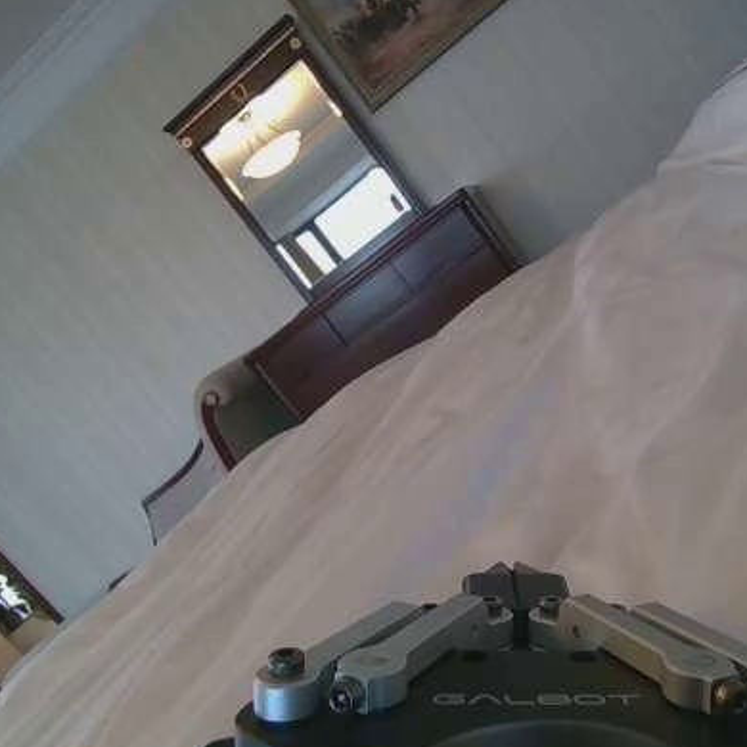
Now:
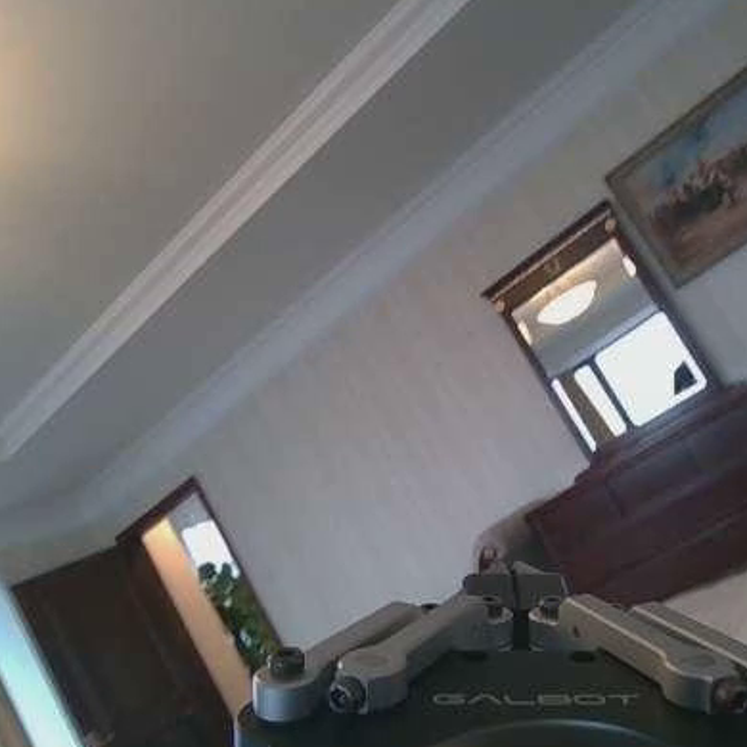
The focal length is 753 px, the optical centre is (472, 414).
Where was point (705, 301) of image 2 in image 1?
[401, 124]
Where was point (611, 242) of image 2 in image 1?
[300, 63]
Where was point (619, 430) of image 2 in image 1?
[334, 265]
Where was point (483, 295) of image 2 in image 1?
[166, 131]
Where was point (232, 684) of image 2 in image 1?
out of view
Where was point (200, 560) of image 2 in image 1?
out of view
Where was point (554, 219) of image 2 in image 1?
[234, 40]
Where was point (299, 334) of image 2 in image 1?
out of view
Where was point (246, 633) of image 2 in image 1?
out of view
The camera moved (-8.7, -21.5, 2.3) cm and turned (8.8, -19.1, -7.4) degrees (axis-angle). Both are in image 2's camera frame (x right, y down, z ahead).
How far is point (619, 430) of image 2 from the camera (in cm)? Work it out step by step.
Match in image 1: (334, 265)
Lens distortion: small
With the camera's turn undone = (334, 265) rotated by (-8.8, 19.1, 7.4) degrees = (600, 383)
Shift in y = 383 - 430 = -47 px
Pixels from centre = 383 - 414 = -31 px
Depth = (focal length * move down - pixels from centre * move ahead) / shift = (753 * (-21.5) - (-31) * 2.3) / (-47) = (-16189.5 - (-71.3)) / (-47) = -16118.2 / (-47) = 342.9 cm
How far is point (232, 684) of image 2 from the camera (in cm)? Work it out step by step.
Match in image 1: out of view, so can't triangulate
Depth: about 478.3 cm
